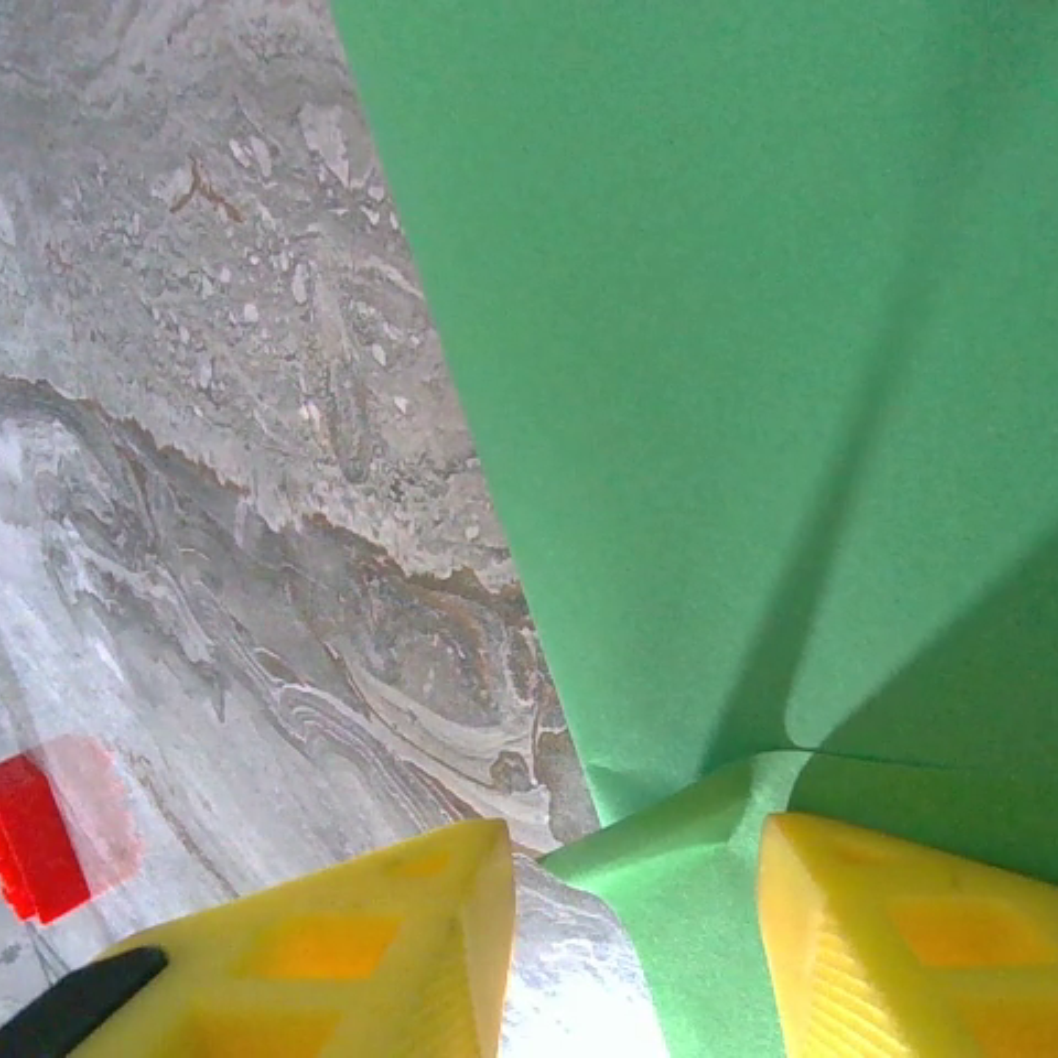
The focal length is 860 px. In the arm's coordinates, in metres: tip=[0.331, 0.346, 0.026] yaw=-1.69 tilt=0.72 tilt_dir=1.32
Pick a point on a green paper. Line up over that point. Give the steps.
Green paper: pixel (675, 865)
Where the gripper would land: (674, 833)
Error right in the image ≈ -0.001 m
Error up in the image ≈ -0.006 m
Image right, in the arm's axes = (cos(yaw), sin(yaw)) = (cos(-1.69), sin(-1.69)) = (-0.119, -0.993)
Image up, in the arm's axes = (-sin(yaw), cos(yaw)) = (0.993, -0.119)
Move = error right · image right + error up · image up = -0.001 · (-0.119, -0.993) + (-0.006) · (0.993, -0.119) = (-0.006, 0.002) m
Goal = tip + move = (0.331, 0.346) + (-0.006, 0.002) = (0.325, 0.348) m
Length of the move = √((-0.006)² + 0.002²) = 0.006 m
Lined up already (within 0.02 m)? 0.006 < 0.02, so yes
